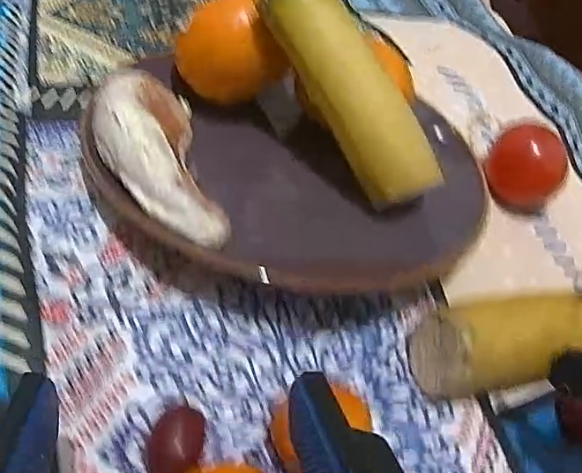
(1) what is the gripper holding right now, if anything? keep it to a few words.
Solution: nothing that i can see
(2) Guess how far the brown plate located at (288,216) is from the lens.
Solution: 23.3 centimetres
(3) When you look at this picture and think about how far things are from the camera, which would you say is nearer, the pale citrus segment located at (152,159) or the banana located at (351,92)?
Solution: the pale citrus segment
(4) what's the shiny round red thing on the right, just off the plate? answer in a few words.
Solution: looks like a small tomato
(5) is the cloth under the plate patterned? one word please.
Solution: yes
